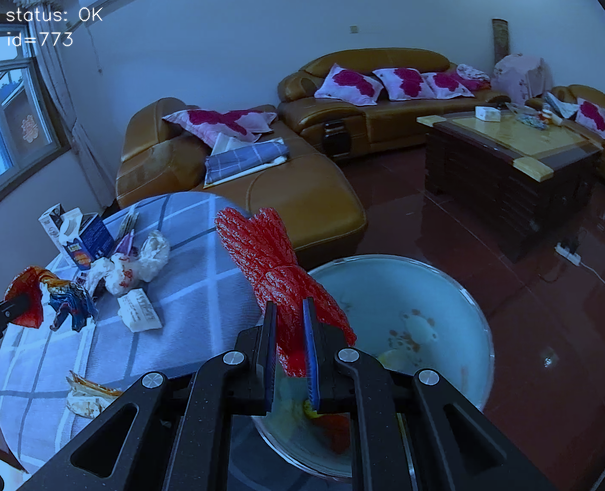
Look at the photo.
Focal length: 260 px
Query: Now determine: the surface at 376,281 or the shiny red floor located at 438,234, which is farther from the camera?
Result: shiny red floor located at 438,234
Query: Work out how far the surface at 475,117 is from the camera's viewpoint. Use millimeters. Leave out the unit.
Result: 1132
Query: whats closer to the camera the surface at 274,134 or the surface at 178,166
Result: surface at 178,166
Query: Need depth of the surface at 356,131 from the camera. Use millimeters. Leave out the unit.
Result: 1704
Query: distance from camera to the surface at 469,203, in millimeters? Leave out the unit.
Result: 1124
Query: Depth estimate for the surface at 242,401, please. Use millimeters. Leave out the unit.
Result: 65
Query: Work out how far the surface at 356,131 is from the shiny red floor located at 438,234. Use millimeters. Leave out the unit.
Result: 969
